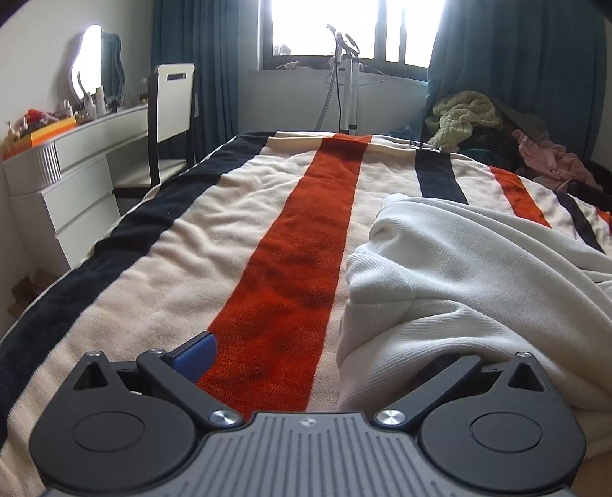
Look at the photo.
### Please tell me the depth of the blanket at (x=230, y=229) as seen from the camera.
333 millimetres

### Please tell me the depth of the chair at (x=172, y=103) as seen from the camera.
1054 millimetres

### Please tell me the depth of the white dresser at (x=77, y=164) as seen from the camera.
777 millimetres

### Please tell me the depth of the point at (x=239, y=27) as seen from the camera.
1310 millimetres

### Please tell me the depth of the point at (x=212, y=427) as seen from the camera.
59 millimetres

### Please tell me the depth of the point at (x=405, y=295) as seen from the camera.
126 millimetres

